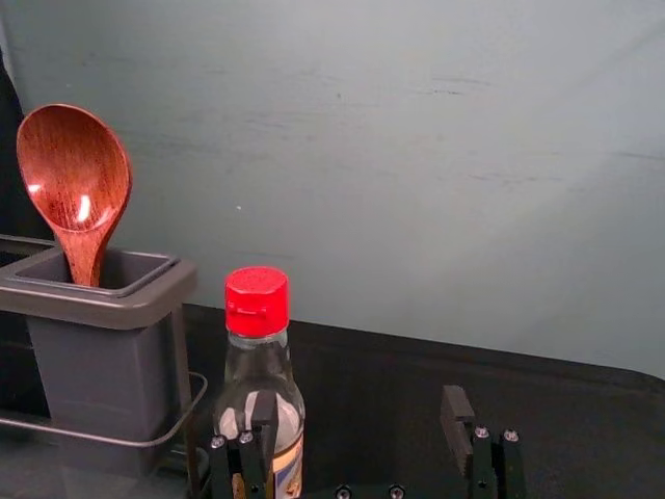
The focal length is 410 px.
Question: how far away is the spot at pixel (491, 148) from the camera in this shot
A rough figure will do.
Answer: 26 inches

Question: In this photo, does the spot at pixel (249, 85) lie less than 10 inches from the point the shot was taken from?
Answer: no

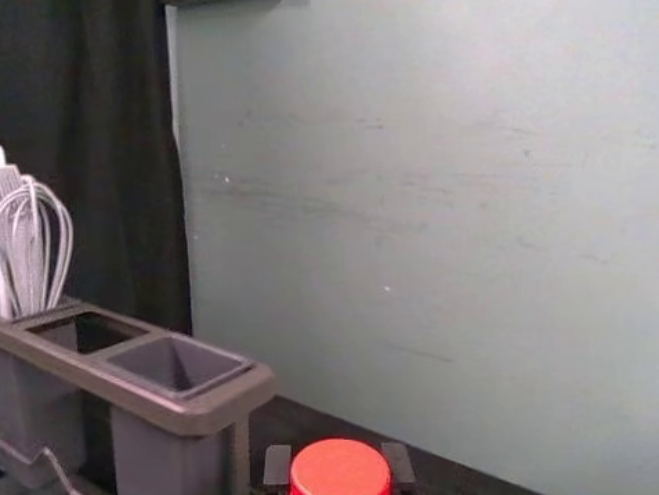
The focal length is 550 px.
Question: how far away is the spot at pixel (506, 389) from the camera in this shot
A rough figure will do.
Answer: 29 inches

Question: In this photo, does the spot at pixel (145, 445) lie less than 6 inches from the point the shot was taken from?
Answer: no

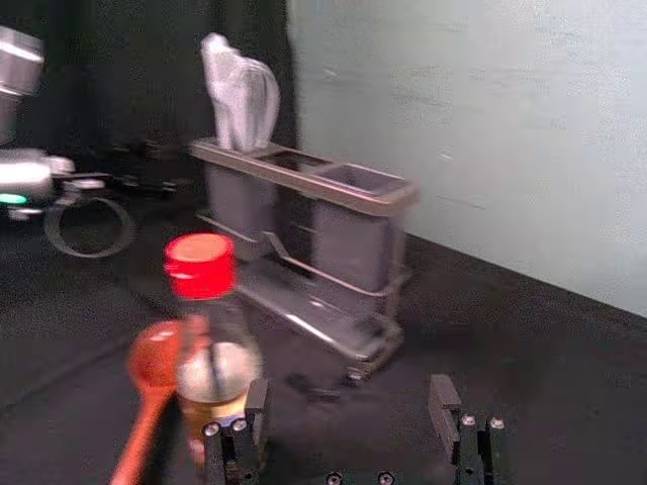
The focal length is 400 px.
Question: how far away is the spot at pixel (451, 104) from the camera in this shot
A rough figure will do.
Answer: 31 inches

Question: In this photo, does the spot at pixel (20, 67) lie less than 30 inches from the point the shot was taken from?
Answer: yes

